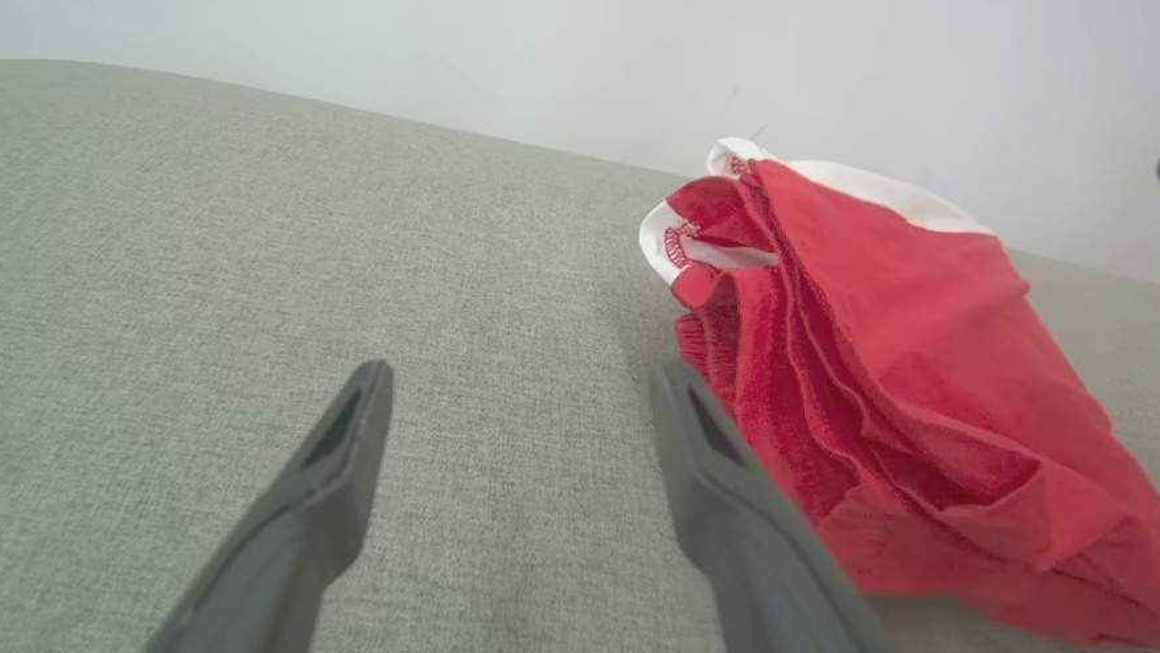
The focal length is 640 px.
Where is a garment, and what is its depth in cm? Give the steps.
Location: (863, 337)
Endpoints: (724, 142), (1097, 641)
Apparent size = √((1097 − 724)² + (641 − 142)²) = 623 px
Physical size ≈ 19.0 cm
Depth = focal length × physical size / apparent size = 640 × 19.0 / 623 = 19.5 cm
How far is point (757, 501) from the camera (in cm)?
7.7
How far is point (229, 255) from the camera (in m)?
0.245
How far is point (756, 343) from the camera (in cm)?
18.5
